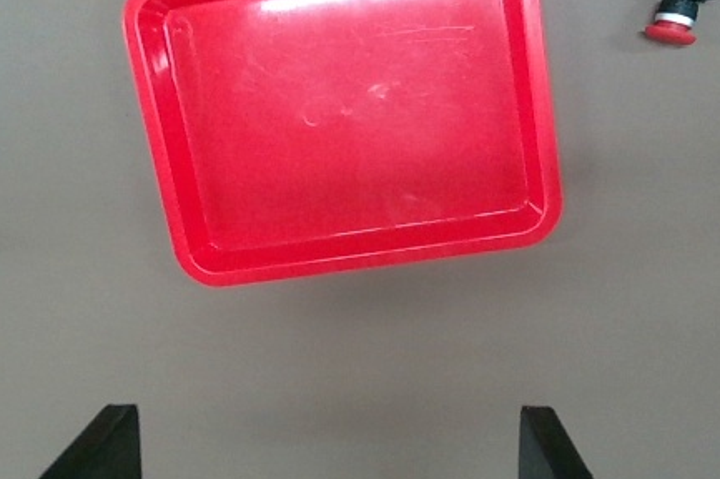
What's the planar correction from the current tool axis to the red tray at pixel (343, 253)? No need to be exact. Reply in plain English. Move the gripper 2 cm to the left and 4 cm down.
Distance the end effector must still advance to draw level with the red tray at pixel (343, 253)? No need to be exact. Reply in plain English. 39 cm more.
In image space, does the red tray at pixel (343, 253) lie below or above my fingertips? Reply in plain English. In the photo, the red tray at pixel (343, 253) is above the fingertips.
